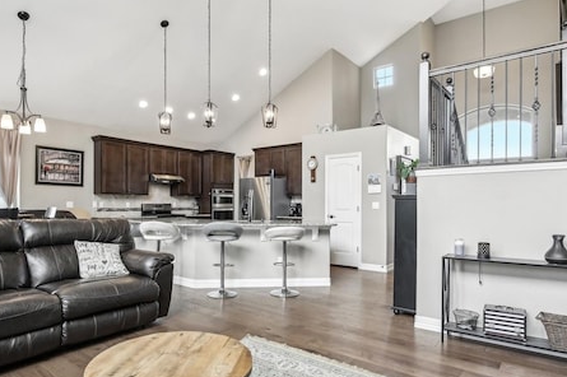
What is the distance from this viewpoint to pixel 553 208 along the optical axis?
2967mm

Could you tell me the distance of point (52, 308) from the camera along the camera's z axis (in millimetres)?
2576

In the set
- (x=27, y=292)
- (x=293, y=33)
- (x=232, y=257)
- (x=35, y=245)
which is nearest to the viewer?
(x=27, y=292)

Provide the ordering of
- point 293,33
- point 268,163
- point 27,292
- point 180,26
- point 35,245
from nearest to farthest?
point 27,292
point 35,245
point 180,26
point 293,33
point 268,163

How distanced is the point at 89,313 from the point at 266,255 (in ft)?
8.67

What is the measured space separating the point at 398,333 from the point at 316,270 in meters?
1.93

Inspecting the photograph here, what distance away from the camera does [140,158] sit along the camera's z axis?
25.7 feet

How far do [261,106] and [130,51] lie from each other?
350 centimetres

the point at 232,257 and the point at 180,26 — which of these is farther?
the point at 180,26

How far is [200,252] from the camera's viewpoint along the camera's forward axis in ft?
16.1

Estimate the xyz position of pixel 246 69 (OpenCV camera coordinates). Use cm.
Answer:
(-78, -240, 753)

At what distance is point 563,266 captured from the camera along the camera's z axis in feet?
9.06

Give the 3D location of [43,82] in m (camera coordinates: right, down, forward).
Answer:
(-3.94, -1.74, 5.85)

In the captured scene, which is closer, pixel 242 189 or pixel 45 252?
pixel 45 252

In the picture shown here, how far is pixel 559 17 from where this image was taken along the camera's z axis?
5.22 m

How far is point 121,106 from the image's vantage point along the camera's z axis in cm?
711

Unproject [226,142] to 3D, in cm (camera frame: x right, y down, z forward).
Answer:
(-153, -120, 955)

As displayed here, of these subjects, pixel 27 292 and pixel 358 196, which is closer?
pixel 27 292

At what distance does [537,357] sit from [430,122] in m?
2.10

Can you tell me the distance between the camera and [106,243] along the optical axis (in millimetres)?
3569

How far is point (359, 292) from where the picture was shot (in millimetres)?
4834

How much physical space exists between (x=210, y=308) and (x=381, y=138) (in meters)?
4.22

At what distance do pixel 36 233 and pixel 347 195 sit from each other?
199 inches
